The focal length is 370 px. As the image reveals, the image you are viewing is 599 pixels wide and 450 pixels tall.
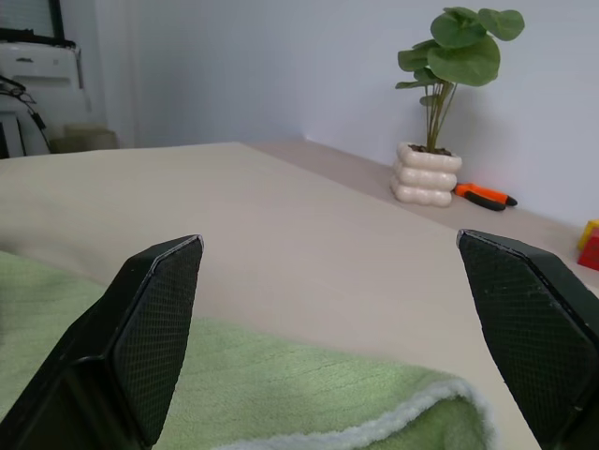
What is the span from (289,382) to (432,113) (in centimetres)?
49.9

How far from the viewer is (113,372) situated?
0.188 feet

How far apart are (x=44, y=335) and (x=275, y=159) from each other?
54.2 cm

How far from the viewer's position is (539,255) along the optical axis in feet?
0.25

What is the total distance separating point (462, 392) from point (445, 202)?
0.46 m

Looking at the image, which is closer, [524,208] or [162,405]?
[162,405]

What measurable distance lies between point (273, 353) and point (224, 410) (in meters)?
0.05

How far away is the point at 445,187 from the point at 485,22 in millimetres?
228

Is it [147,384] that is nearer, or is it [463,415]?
[147,384]

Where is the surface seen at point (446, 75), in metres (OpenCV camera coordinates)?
(0.203, -0.199, 0.498)

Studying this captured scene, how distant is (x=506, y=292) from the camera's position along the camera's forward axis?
0.259 feet

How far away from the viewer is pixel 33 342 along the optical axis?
0.22 m

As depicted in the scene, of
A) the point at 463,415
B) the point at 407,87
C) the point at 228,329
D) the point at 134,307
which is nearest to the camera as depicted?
the point at 134,307

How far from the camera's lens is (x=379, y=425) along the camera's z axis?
186 millimetres

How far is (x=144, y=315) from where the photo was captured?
0.07m

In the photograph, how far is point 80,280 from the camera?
27.2 cm

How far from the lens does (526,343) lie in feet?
0.24

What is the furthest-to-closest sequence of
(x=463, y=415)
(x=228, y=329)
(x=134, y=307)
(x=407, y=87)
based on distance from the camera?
(x=407, y=87)
(x=228, y=329)
(x=463, y=415)
(x=134, y=307)

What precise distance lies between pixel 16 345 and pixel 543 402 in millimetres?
265

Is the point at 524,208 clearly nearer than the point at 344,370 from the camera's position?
No

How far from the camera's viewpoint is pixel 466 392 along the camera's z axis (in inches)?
6.52

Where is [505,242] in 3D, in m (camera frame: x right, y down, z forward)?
(0.048, 0.004, 0.085)

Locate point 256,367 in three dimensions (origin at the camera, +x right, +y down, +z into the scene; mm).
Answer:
(-24, 86, 221)
